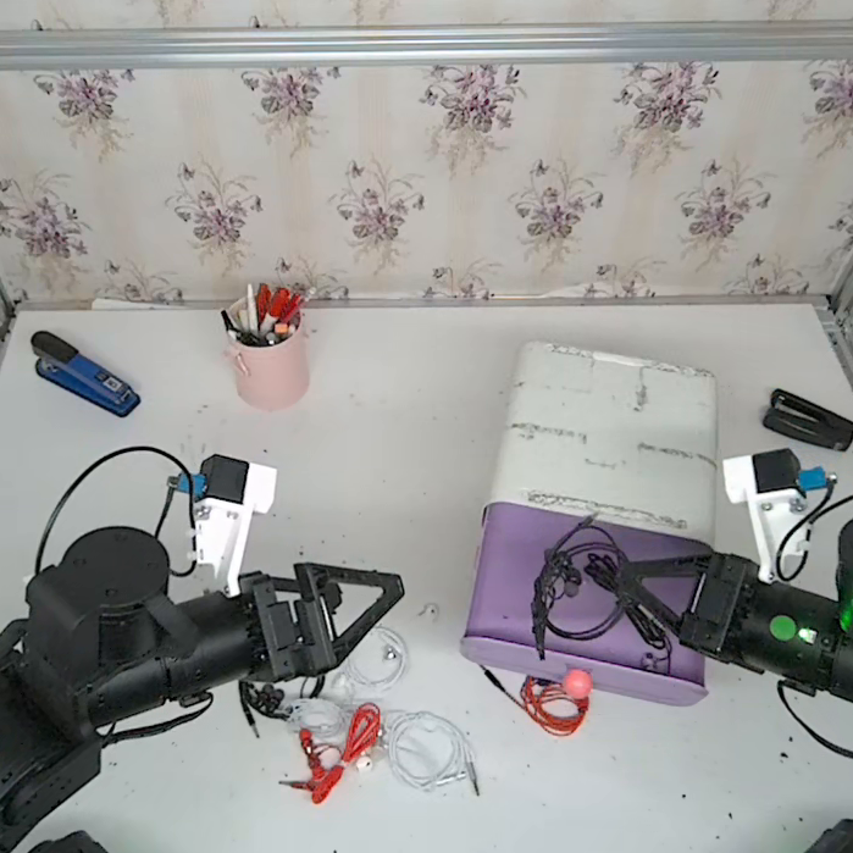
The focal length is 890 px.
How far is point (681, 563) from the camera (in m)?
0.616
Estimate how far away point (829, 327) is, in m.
1.240
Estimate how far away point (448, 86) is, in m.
1.039
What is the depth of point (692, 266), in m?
1.243
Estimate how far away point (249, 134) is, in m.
1.075
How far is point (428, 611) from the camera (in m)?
0.935
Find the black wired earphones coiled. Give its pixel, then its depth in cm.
(648, 640), 77.0 cm
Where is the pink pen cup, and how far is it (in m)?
(267, 375), 1.056 m
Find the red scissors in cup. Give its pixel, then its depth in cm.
(270, 305), 108.1 cm
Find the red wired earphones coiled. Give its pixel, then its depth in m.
(560, 707), 0.879 m
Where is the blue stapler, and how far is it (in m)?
(78, 376), 1.109 m
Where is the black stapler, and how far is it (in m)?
(787, 411), 1.093 m
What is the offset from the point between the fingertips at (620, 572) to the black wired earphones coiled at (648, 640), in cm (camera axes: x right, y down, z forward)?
5.4, 8.2, 11.6
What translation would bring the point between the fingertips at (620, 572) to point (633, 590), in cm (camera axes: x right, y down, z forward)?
0.5, 0.9, -1.7
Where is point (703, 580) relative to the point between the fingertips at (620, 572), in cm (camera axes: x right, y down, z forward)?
4.1, -0.7, -5.7
